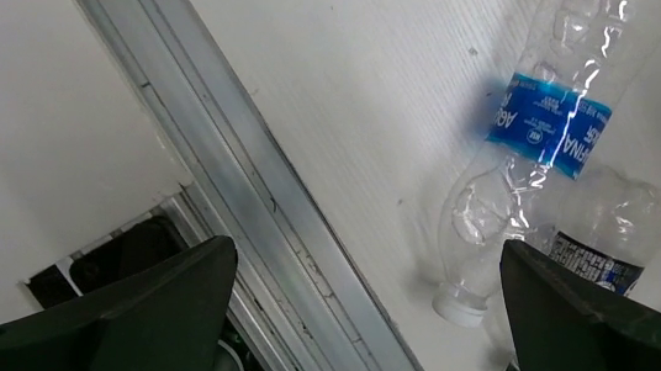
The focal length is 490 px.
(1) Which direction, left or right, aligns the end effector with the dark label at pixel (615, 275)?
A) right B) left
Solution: A) right
